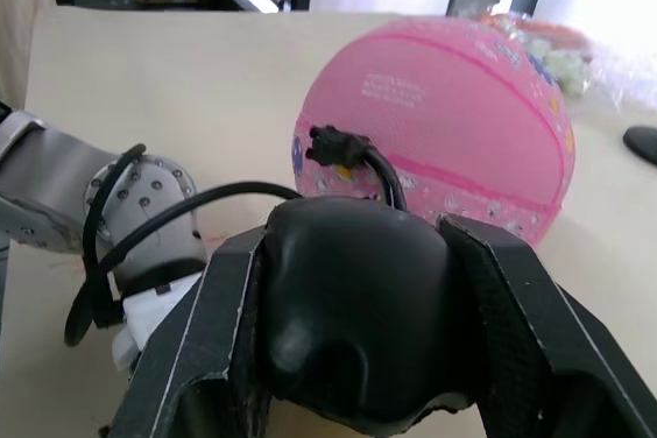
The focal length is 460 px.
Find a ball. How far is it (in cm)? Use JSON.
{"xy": [449, 97], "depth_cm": 22.9}
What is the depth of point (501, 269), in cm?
6.7
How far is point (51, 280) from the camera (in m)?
0.29
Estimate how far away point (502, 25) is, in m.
0.66
